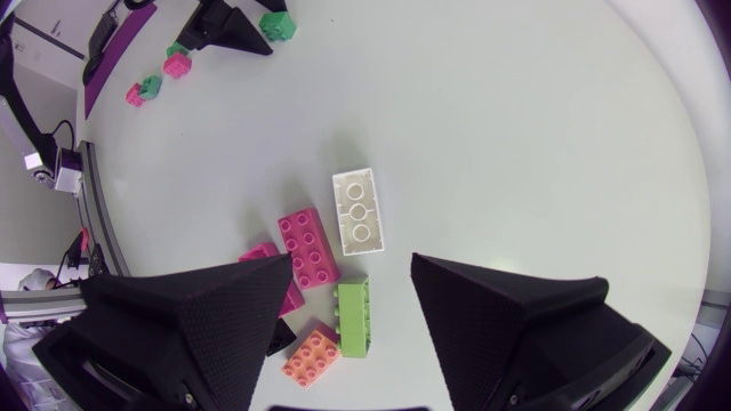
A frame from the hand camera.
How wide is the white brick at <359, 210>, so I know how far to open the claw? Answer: Approx. 3.1 cm
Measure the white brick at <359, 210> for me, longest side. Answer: Approx. 6.4 cm
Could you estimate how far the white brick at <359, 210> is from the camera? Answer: Approx. 19.8 cm
